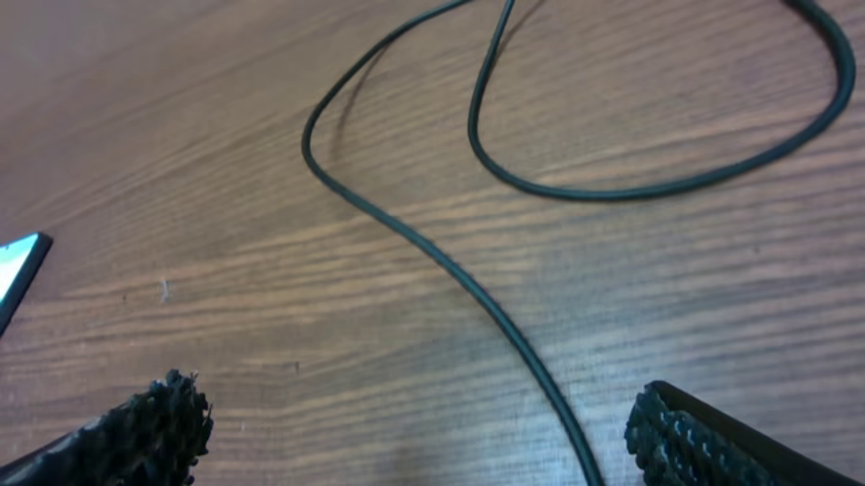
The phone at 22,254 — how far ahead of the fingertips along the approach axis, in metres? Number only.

0.216

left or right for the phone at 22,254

left

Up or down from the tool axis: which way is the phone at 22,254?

down

